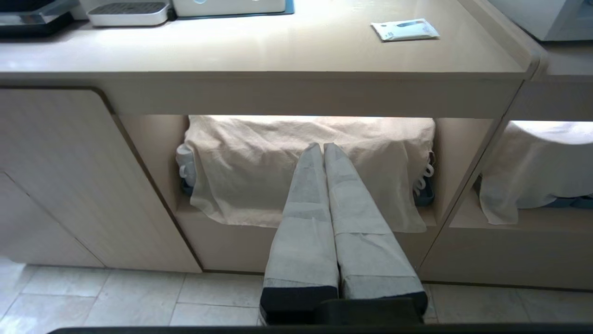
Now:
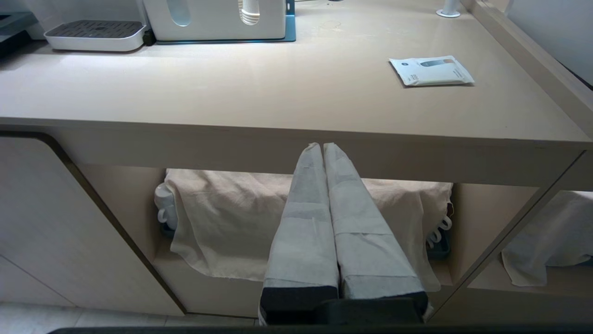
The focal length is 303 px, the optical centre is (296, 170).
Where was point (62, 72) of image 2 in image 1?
[104, 41]
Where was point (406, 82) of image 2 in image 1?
[383, 38]
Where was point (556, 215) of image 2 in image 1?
[522, 159]
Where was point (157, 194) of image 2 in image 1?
[179, 152]
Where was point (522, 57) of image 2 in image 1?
[481, 17]
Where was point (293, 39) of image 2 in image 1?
[292, 12]
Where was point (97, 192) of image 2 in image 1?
[132, 142]
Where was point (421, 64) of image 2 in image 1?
[397, 25]
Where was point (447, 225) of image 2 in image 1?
[430, 172]
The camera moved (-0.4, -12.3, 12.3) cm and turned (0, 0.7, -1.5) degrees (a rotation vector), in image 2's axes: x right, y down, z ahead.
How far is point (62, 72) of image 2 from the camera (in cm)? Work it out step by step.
Match in image 1: (104, 41)
Lens distortion: small
With the camera's turn undone = (104, 41) rotated by (0, -0.7, 1.5) degrees = (102, 35)
Parallax in x = 102 − 62 = 40 px
Pixels from centre = 102 − 296 = -194 px
Depth = (focal length × move right − pixels from centre × move ahead) / parallax = (303 × (-0.4) − (-194) × 12.3) / 40 = (-121.2 − (-2386.2)) / 40 = 2265 / 40 = 56.6 cm
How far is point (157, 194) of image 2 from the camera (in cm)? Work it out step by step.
Match in image 1: (179, 152)
Lens distortion: small
With the camera's turn undone = (179, 152) rotated by (0, -0.7, 1.5) degrees = (175, 149)
Parallax in y = 149 − 194 = -45 px
Pixels from centre = 149 − 170 = -21 px
Depth = (focal length × move down − pixels from centre × move ahead) / parallax = (303 × (-12.3) − (-21) × 12.3) / (-45) = (-3726.9 − (-258.3)) / (-45) = -3468.6 / (-45) = 77.1 cm
